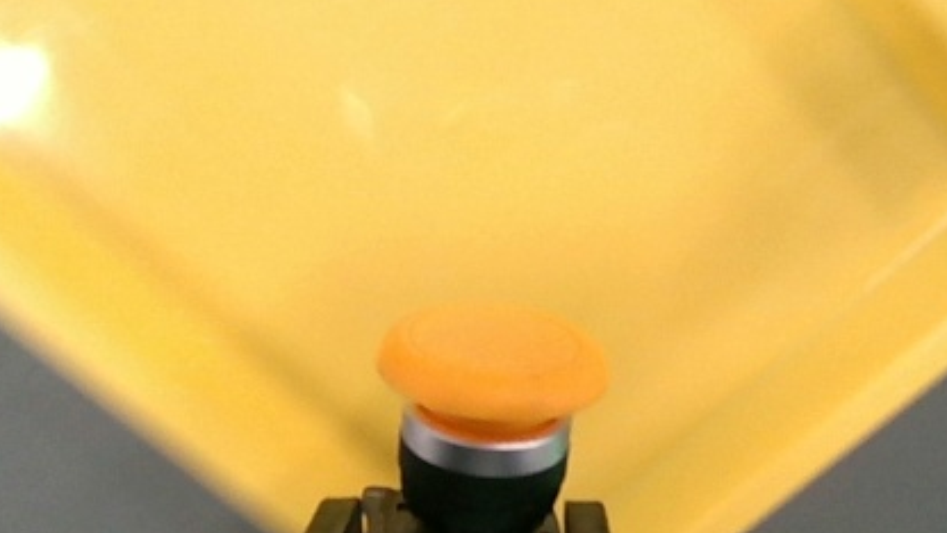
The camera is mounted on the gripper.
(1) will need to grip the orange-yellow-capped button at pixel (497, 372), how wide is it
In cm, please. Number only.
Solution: 3.8
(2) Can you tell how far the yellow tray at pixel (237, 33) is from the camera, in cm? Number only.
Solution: 26.5
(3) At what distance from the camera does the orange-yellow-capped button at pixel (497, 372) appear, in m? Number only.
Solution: 0.144
